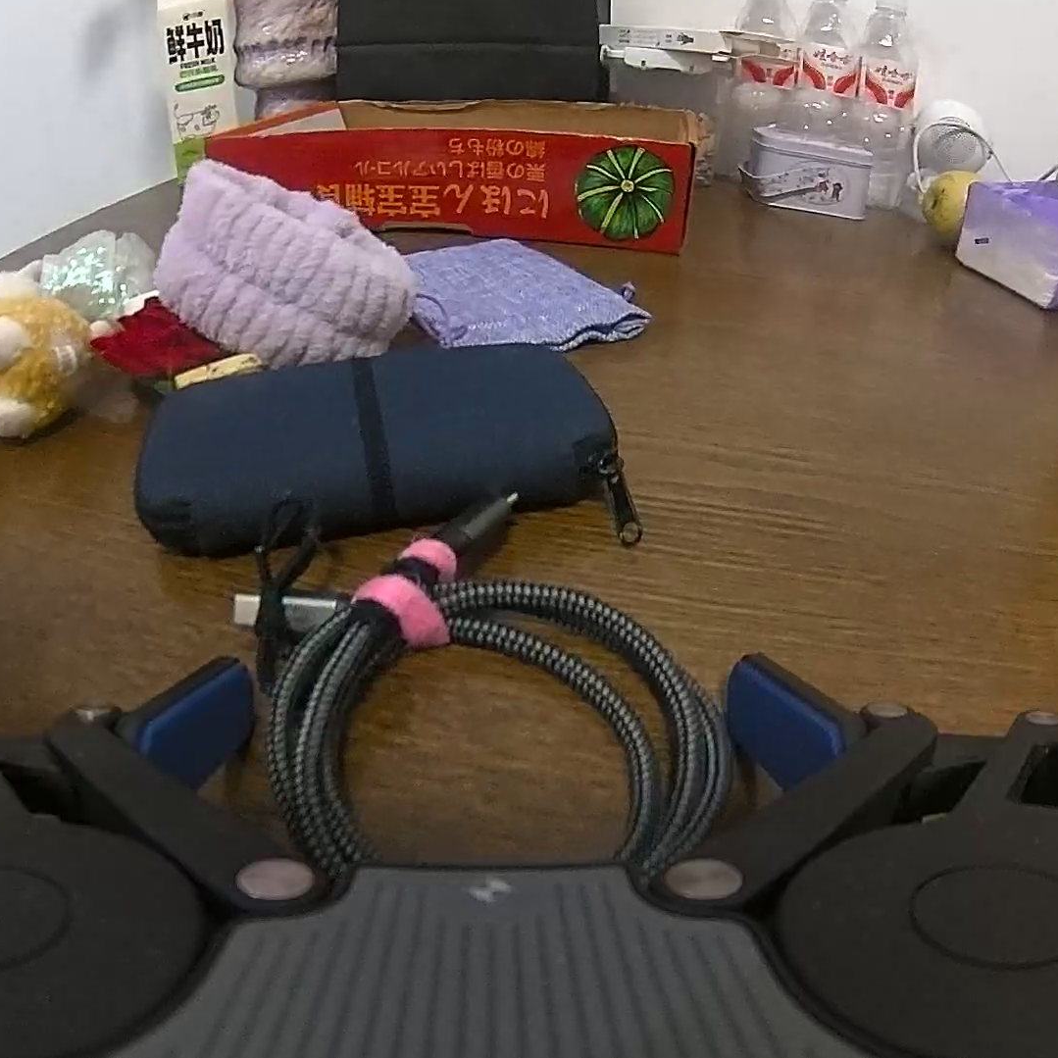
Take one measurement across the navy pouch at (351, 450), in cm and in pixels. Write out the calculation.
Actual size ~ 13.8 cm
Endpoints: (139, 456), (615, 443)
Apparent size = sqrt((615 - 139)**2 + (456 - 443)**2) = 476 px
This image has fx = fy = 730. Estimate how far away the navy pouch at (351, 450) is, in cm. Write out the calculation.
Distance from the camera = focal length * actual size / apparent size = 730 * 13.8 / 476 = 21.2 cm
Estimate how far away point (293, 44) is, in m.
0.599
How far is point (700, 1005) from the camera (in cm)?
4.0
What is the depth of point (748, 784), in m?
0.132
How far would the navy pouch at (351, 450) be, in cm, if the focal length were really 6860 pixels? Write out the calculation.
Distance from the camera = focal length * actual size / apparent size = 6860 * 13.8 / 476 = 198.9 cm
